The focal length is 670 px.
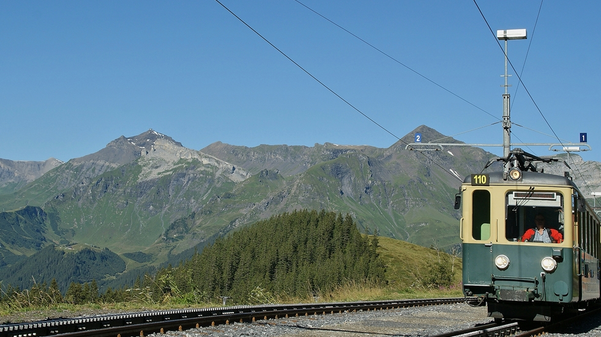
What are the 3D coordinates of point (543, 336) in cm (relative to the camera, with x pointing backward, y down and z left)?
(-1510, 375, -541)

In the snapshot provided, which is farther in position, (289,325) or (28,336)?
(289,325)

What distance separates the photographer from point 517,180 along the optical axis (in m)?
15.6

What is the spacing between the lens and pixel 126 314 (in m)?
14.0

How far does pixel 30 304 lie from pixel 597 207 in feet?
117

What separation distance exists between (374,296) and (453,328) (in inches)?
457

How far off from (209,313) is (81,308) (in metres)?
3.55

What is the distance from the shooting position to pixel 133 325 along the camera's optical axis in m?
11.4

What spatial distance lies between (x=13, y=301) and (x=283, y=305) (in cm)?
706

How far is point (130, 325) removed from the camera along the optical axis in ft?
39.2

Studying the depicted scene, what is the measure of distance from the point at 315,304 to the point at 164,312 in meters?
6.99

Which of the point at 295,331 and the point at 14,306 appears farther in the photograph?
the point at 14,306

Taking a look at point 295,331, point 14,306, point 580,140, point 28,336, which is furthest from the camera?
point 580,140

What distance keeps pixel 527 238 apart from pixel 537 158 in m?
3.57

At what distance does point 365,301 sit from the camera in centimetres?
2303

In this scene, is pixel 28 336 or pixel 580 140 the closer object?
pixel 28 336

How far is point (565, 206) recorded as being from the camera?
1526 cm

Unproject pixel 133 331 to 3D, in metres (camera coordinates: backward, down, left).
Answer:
(-11.30, 2.78, 2.83)

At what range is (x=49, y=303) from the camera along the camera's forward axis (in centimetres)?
1663

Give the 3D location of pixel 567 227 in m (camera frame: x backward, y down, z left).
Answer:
(-15.16, 1.33, -5.98)

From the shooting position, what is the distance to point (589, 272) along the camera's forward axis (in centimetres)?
1756

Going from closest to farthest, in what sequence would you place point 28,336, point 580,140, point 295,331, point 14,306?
point 28,336 → point 295,331 → point 14,306 → point 580,140

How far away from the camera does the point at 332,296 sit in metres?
25.7
